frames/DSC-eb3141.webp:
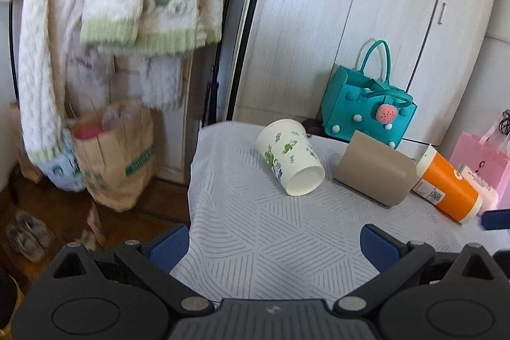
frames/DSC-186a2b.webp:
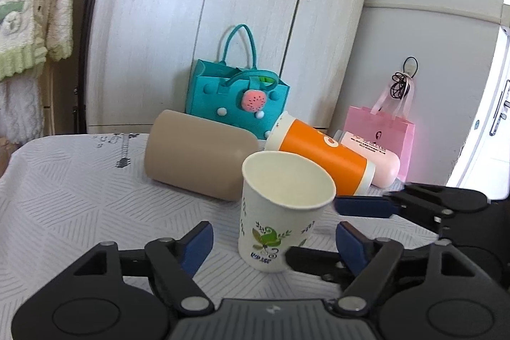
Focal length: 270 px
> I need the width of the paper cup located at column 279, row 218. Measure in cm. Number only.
5.6
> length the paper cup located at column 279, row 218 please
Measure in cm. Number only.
9.5
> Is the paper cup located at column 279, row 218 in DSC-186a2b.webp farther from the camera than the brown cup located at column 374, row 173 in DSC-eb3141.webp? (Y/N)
N
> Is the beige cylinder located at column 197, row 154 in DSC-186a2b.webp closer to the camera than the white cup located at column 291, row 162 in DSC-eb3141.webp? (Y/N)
Y
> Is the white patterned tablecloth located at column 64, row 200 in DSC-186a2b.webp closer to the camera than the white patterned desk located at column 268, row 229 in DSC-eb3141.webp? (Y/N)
Y
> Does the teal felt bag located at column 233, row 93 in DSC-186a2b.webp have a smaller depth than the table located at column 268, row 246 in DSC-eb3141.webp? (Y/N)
N
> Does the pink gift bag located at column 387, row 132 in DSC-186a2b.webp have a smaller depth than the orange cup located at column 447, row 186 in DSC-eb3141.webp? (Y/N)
N
